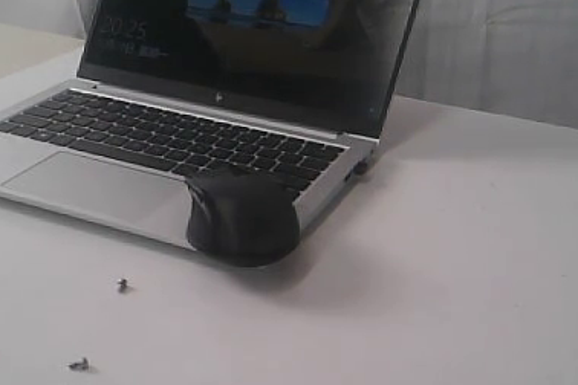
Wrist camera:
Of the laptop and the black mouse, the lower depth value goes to the black mouse.
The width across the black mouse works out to 7 cm.
